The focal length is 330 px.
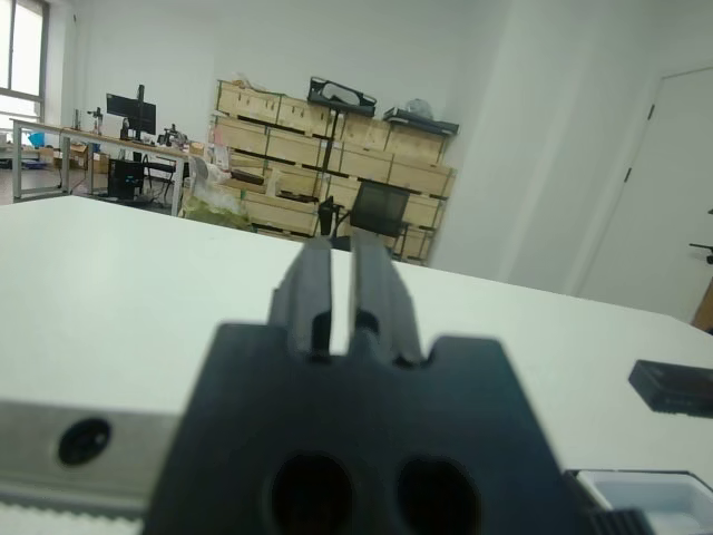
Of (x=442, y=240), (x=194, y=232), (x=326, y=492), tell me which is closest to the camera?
(x=326, y=492)

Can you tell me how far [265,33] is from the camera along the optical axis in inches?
110.47

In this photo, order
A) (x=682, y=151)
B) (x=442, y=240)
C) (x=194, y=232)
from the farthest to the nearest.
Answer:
(x=442, y=240), (x=682, y=151), (x=194, y=232)

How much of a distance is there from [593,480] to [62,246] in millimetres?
569

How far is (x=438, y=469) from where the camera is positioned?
0.04m

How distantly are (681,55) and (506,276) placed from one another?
170.4 centimetres

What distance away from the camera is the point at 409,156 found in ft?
9.21

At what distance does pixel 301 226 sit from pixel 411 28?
6.359 feet

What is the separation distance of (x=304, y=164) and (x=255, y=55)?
3.345 ft

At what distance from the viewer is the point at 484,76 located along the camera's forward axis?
239.1cm

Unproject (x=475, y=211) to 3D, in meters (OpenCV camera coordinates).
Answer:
(1.071, -0.462, 2.601)

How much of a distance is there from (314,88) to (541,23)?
1656mm

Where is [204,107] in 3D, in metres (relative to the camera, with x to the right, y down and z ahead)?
(-1.529, -1.831, 3.706)

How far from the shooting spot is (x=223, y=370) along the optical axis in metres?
0.05

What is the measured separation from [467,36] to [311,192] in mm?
1826

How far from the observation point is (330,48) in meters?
2.82

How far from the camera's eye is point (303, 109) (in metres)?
2.81

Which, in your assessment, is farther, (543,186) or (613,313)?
(543,186)

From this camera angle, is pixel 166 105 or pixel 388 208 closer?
pixel 388 208

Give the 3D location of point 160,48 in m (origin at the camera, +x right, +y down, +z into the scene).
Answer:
(-1.968, -2.434, 3.577)

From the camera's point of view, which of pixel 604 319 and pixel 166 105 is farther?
pixel 166 105

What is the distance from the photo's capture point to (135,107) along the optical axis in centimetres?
304.8

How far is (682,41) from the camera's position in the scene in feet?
6.08
